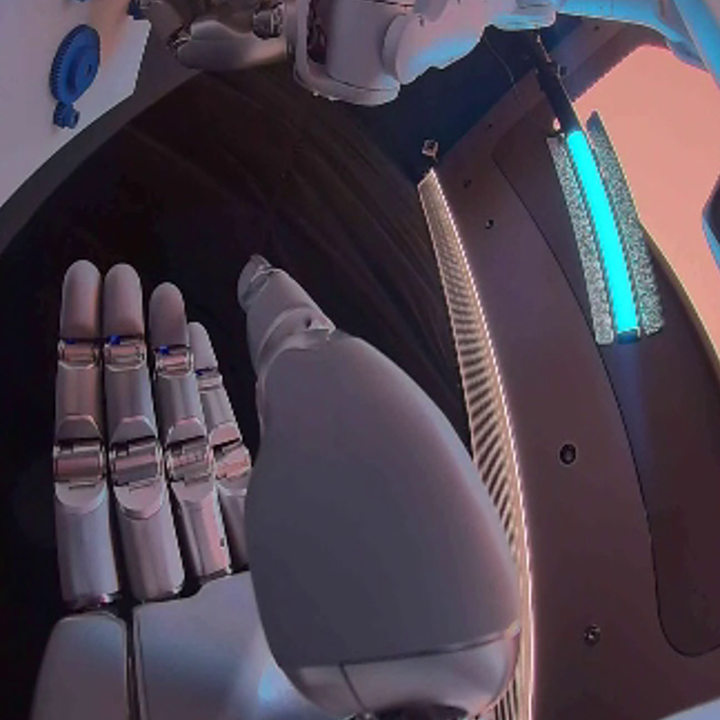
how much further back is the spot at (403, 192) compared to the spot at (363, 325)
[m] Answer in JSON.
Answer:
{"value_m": 1.50}
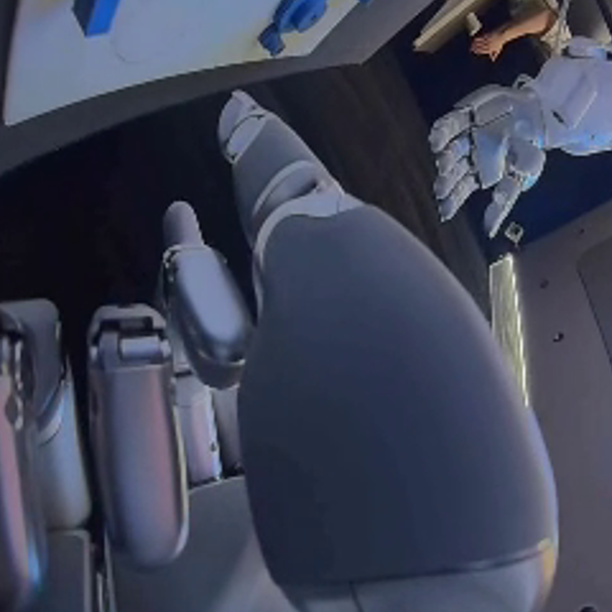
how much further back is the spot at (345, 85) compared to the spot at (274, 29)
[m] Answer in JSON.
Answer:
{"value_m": 1.11}
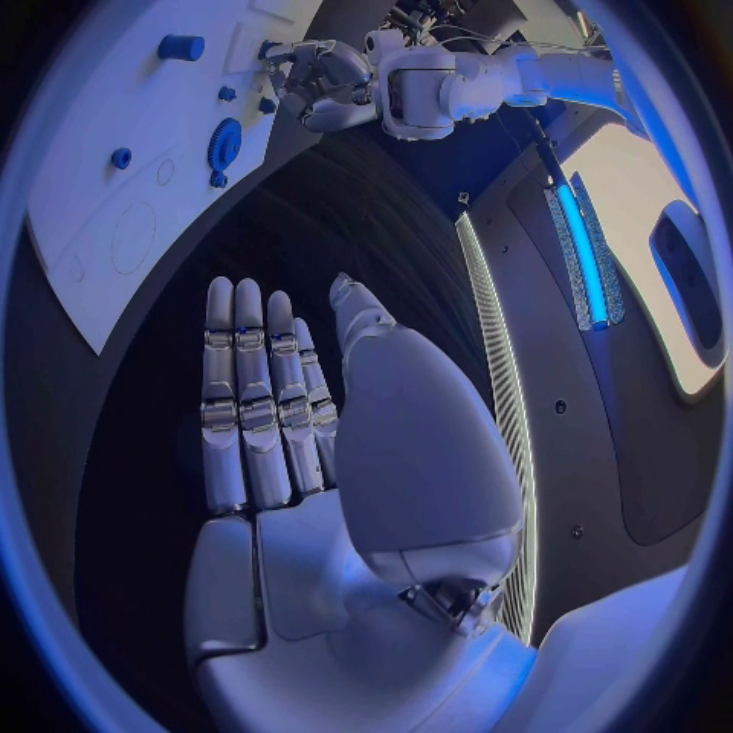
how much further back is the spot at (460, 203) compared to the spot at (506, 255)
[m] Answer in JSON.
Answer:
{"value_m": 0.93}
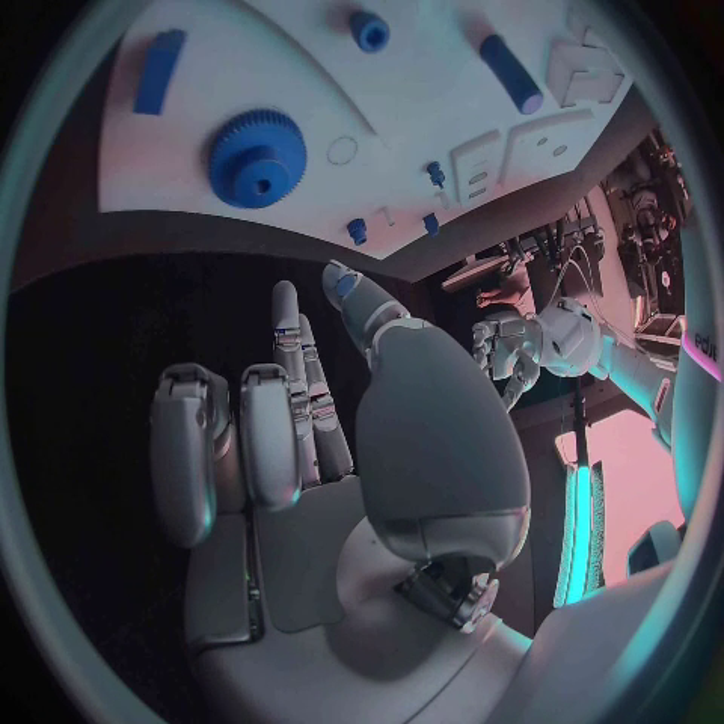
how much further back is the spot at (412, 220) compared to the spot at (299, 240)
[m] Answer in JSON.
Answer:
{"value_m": 0.04}
